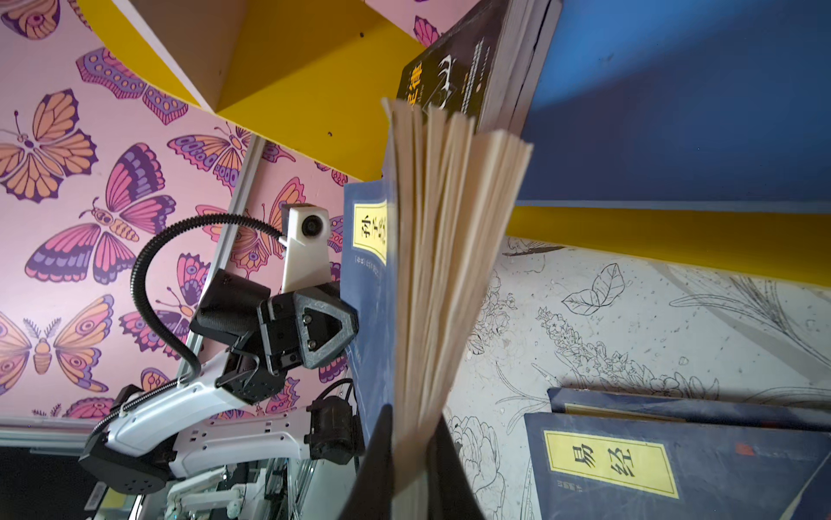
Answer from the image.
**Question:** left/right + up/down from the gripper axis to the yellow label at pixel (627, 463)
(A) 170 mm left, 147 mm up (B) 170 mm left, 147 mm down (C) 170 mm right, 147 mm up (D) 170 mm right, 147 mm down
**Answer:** (D) 170 mm right, 147 mm down

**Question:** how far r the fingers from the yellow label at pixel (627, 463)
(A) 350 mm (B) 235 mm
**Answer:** (B) 235 mm

